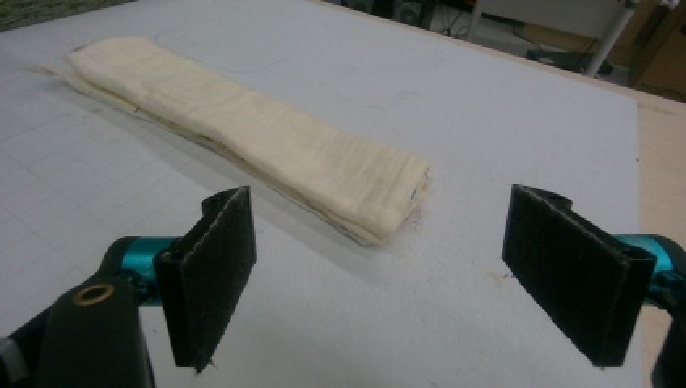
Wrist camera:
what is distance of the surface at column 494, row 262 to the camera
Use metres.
0.198 metres
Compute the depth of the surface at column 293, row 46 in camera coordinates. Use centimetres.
39.0 centimetres
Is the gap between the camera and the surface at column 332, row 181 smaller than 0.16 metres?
no
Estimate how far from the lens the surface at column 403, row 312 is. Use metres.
0.172 metres
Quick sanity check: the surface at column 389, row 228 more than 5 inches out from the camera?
yes
